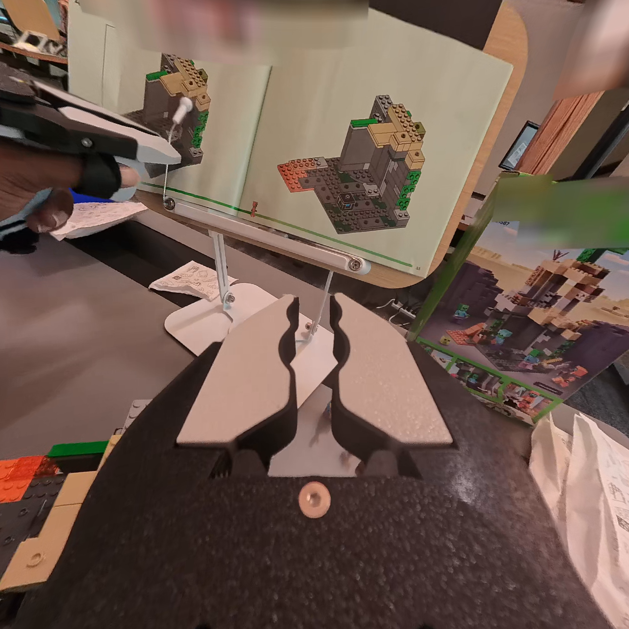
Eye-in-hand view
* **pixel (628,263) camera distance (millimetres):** 247
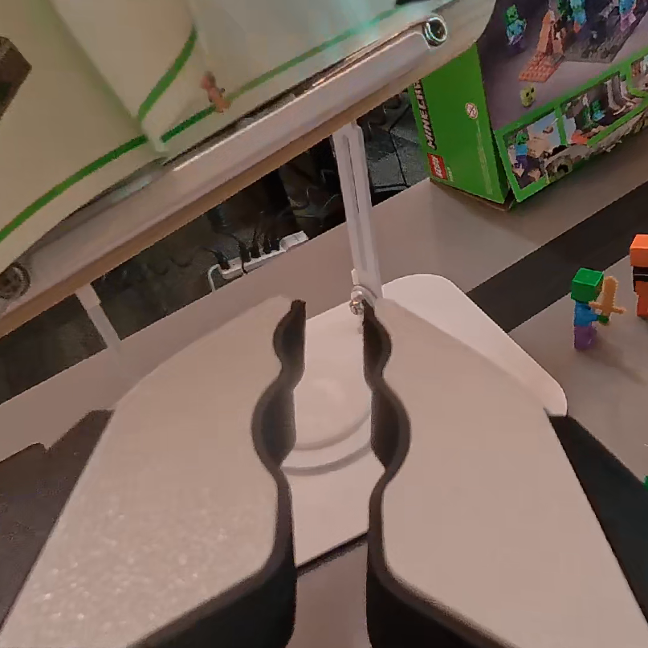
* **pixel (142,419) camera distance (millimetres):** 93
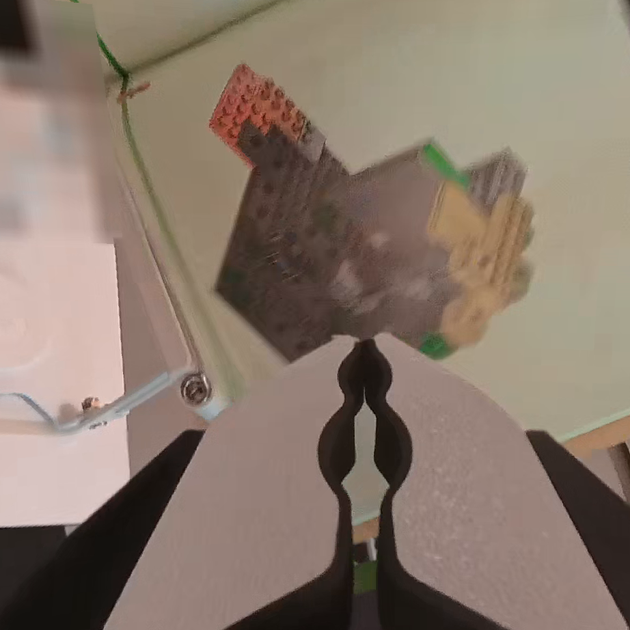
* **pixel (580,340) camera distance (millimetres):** 187
